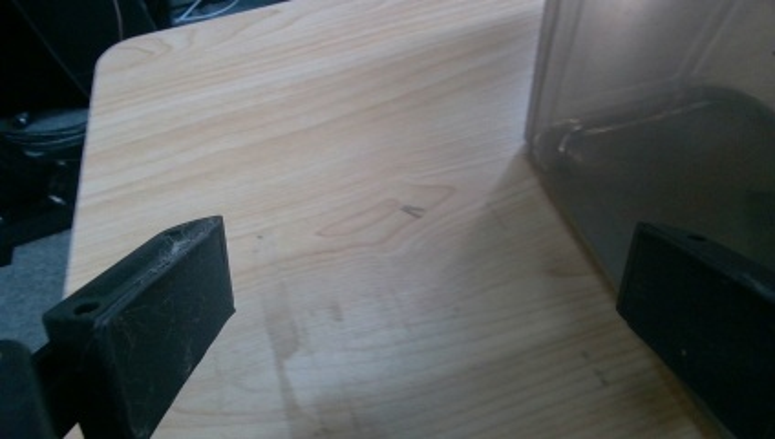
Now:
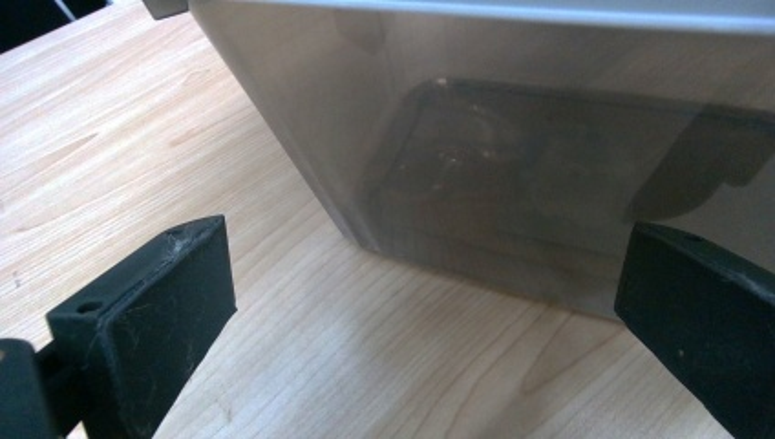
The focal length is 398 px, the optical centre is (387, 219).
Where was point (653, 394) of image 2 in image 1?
out of view
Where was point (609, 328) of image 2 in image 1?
out of view
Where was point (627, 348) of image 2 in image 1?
out of view
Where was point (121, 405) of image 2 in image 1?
on the gripper
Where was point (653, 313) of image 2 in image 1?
on the gripper
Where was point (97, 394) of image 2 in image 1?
on the gripper
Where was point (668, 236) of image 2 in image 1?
on the gripper
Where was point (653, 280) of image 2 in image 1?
on the gripper
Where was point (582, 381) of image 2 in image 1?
out of view
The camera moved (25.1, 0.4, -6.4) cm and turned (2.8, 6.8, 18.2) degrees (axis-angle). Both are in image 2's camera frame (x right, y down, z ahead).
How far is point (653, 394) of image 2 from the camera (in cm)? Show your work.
Same point in image 1: out of view, so can't triangulate
Depth ≈ 12.8 cm
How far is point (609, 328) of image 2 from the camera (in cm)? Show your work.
Same point in image 1: out of view, so can't triangulate
Depth ≈ 14.1 cm
